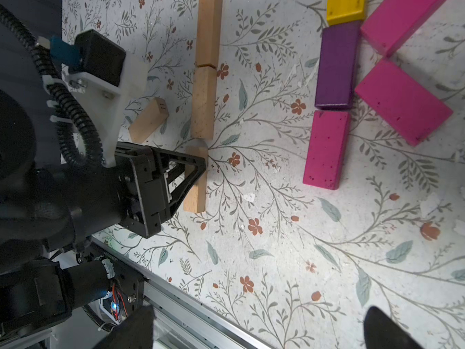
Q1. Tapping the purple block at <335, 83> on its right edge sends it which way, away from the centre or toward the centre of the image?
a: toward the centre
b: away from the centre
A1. a

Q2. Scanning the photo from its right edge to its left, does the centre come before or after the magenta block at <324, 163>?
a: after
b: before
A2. a

